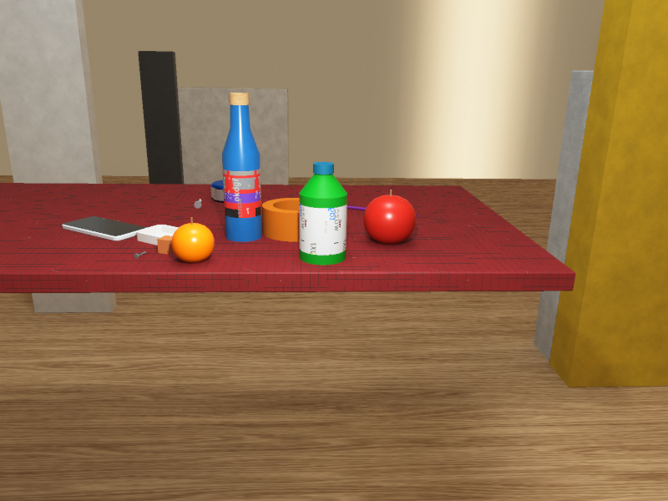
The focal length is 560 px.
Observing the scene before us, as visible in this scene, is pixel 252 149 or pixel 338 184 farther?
pixel 252 149

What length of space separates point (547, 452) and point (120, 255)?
1.297m

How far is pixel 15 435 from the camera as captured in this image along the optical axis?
159.3 cm

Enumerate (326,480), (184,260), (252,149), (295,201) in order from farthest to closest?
(326,480)
(295,201)
(252,149)
(184,260)

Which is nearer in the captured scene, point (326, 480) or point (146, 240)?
point (146, 240)

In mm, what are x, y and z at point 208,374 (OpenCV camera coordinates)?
(-434, 428, 1926)

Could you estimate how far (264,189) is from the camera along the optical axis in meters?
1.292

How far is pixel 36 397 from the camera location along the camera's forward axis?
1779 mm

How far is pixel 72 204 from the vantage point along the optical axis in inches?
44.23

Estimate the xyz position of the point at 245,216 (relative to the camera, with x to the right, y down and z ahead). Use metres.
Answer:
(-0.142, -0.054, 0.893)

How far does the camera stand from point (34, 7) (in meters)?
2.010

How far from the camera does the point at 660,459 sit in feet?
5.052

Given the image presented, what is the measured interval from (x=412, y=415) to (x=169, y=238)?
1.134 m

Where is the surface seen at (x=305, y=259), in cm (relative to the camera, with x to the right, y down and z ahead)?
(-4.2, 1.3, 81.3)

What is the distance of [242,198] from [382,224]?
224 millimetres

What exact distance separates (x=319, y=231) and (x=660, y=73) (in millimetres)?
1314

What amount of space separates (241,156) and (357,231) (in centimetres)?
24.2

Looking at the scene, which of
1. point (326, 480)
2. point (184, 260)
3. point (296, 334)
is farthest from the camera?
point (296, 334)

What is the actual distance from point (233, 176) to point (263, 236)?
0.118 meters

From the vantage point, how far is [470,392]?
184.4 centimetres

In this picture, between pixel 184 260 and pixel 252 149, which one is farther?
pixel 252 149

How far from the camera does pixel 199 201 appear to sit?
1.130 m

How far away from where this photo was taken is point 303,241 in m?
0.808
